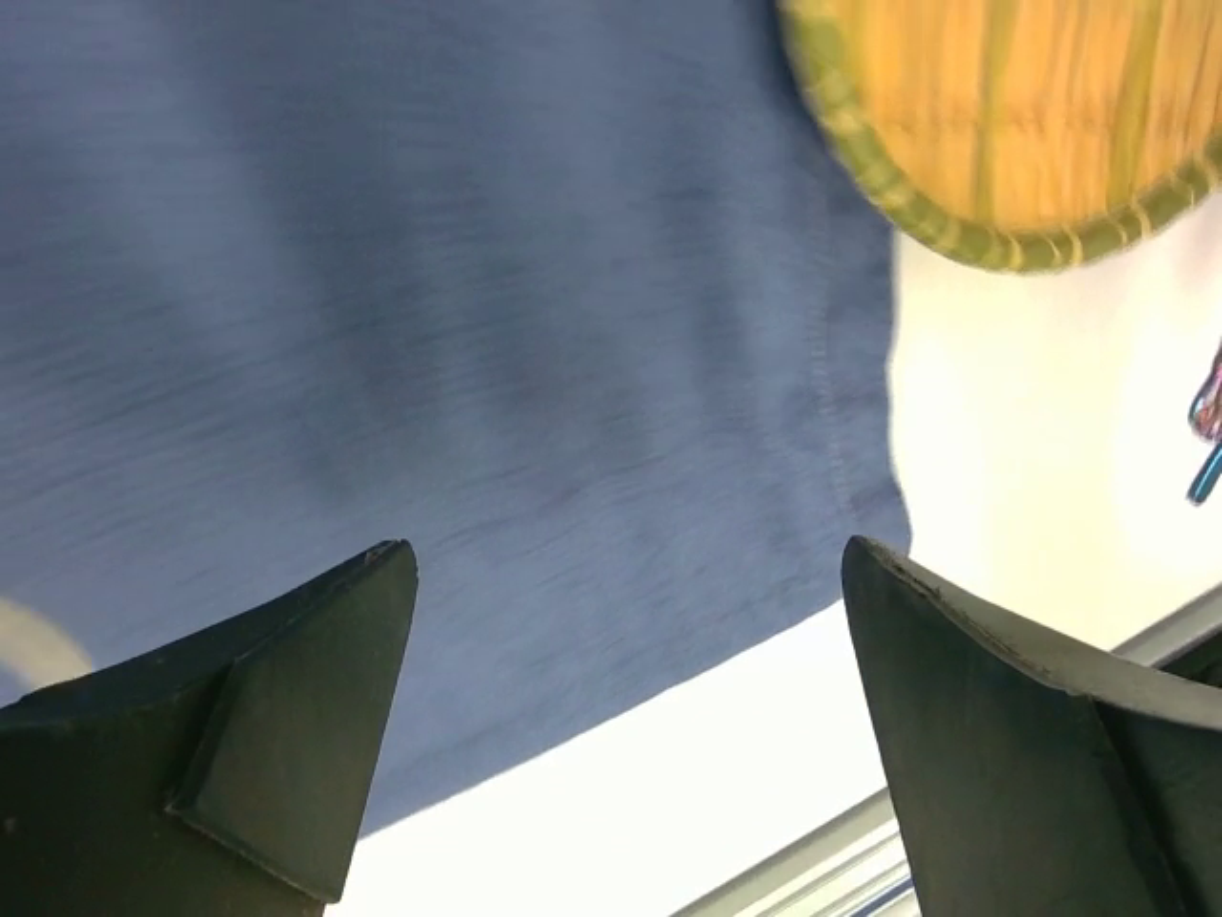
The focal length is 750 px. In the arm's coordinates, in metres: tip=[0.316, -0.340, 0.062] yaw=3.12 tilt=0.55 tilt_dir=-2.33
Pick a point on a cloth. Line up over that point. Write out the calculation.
Cloth: pixel (510, 287)
Spot straight below the gripper: (560, 464)
Gap right in the picture: about -0.009 m
Gap up in the picture: about 0.045 m
Picture right, in the arm's axes = (cos(yaw), sin(yaw)) = (cos(3.12), sin(3.12)) = (-1.000, 0.022)
Picture up, in the arm's axes = (-sin(yaw), cos(yaw)) = (-0.022, -1.000)
Move = gap right * picture right + gap up * picture up = -0.009 * (-1.000, 0.022) + 0.045 * (-0.022, -1.000) = (0.008, -0.045) m
New position = tip + move = (0.316, -0.340) + (0.008, -0.045) = (0.324, -0.385) m
Length of the move = sqrt(0.008^2 + (-0.045)^2) = 0.046 m
Lined up already (within 0.02 m)? 0.046 >= 0.02, so no
